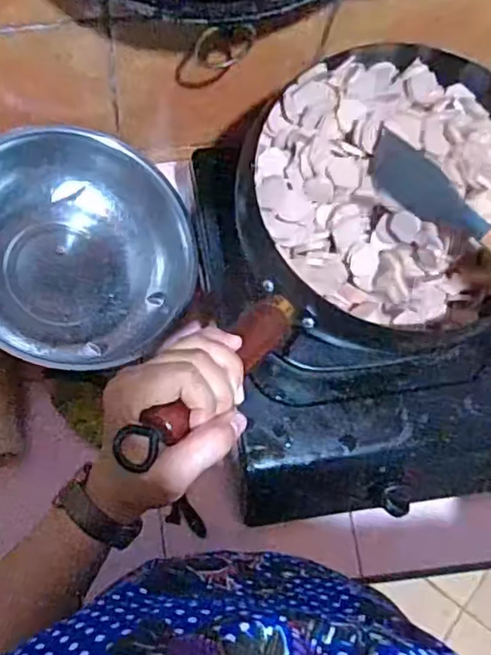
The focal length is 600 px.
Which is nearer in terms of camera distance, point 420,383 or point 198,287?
point 420,383

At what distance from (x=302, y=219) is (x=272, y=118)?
0.289 ft

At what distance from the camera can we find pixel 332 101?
524 millimetres

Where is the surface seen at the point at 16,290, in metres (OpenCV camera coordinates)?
(-0.255, -0.040, 0.639)

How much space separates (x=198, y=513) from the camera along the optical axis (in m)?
0.637

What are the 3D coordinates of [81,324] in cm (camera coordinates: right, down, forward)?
(-18.7, -0.2, 65.7)

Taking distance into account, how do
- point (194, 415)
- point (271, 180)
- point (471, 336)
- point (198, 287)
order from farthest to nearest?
point (198, 287) → point (471, 336) → point (271, 180) → point (194, 415)

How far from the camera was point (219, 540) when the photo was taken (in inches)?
25.12

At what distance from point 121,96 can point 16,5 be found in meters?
0.152

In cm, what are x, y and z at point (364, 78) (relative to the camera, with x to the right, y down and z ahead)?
(9.5, -20.5, 54.1)

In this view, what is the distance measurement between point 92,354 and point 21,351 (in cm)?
7.8

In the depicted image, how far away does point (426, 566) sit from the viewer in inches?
25.86

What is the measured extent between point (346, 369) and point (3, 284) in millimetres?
373

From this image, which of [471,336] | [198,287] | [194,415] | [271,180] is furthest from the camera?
[198,287]

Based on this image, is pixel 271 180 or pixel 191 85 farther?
pixel 191 85

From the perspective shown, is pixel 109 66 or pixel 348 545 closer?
pixel 109 66

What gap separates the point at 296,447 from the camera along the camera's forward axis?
0.564 metres

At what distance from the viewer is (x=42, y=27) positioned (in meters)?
0.519

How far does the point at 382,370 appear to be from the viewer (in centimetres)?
58.3

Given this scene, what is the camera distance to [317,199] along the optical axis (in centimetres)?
51.7

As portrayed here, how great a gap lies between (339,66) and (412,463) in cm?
36.2

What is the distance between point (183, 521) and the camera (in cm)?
63.8

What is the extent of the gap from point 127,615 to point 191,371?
0.133 m
